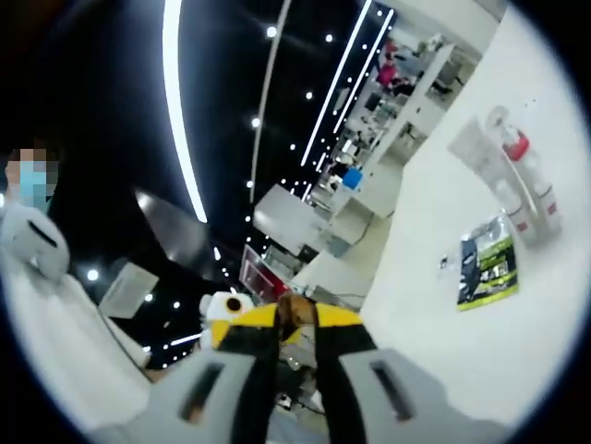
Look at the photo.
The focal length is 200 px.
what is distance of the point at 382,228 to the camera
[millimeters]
2951 millimeters
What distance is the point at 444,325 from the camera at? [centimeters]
21.1 centimeters
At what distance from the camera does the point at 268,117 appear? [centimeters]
333.8 centimeters
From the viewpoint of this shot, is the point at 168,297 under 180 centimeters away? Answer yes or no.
No
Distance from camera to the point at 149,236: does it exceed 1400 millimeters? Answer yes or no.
Yes
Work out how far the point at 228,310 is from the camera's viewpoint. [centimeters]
24.0 centimeters
